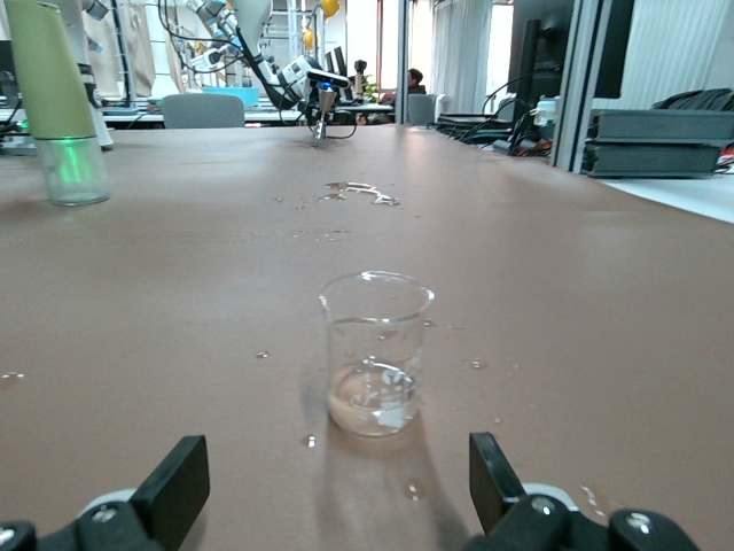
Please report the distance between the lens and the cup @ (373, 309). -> Somewhere near 0.323 m.
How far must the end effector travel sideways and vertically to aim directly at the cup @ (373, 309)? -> You'd go 0.015 m right and 0.018 m up.
